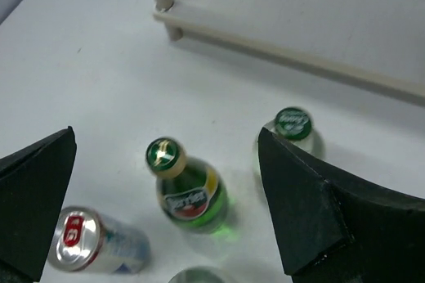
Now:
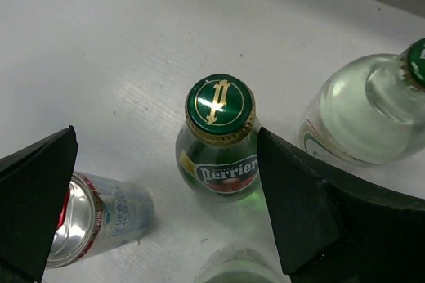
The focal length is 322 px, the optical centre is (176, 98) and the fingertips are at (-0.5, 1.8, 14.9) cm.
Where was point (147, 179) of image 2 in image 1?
[144, 223]
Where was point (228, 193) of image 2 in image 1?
[192, 219]
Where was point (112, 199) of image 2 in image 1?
[112, 228]
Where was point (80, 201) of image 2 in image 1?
[91, 231]
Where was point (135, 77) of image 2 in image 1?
[134, 143]
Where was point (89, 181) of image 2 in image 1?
[97, 215]
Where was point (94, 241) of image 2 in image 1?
[97, 255]
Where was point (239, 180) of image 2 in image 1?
[194, 207]
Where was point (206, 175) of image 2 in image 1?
[172, 203]
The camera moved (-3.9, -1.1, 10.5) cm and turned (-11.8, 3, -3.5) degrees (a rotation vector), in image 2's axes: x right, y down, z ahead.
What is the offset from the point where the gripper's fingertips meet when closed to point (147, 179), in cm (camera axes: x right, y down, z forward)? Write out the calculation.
Same point in image 1: (144, 223)
Lens distortion: small
With the camera's turn undone = (144, 223) rotated by (11.8, -3, 3.5) degrees = (124, 149)
Parallax in y = 149 − 179 = -30 px
Pixels from centre = 149 − 98 = 51 px
Depth = (focal length × move down − pixels from centre × move ahead) / parallax = (322 × (-1.1) − 51 × 10.5) / (-30) = (-354.2 − 535.5) / (-30) = -889.7 / (-30) = 29.7 cm
Right of the camera = (x − centre x) × depth / focal length = (147 − 176) × 29.7 / 322 = -2.7 cm
Down from the camera = (y − centre y) × depth / focal length = (179 − 98) × 29.7 / 322 = 7.5 cm
From the fingertips = (right, down, depth) − fingertips = (-2.7, 7.5, 29.7) − (-0.5, 1.8, 14.9) = (-2.2, 5.7, 14.8) cm
Between the fingers? no
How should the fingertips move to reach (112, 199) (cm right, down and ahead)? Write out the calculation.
Same point in image 1: (112, 228)
Lens distortion: small
With the camera's turn undone = (112, 228) rotated by (11.8, -3, 3.5) degrees = (93, 153)
Parallax in y = 153 − 199 = -46 px
Pixels from centre = 153 − 98 = 55 px
Depth = (focal length × move down − pixels from centre × move ahead) / parallax = (322 × (-1.1) − 55 × 10.5) / (-46) = (-354.2 − 577.5) / (-46) = -931.7 / (-46) = 20.3 cm
Right of the camera = (x − centre x) × depth / focal length = (112 − 176) × 20.3 / 322 = -4.0 cm
Down from the camera = (y − centre y) × depth / focal length = (199 − 98) × 20.3 / 322 = 6.4 cm
From the fingertips = (right, down, depth) − fingertips = (-4.0, 6.4, 20.3) − (-0.5, 1.8, 14.9) = (-3.5, 4.6, 5.4) cm
Between the fingers? no
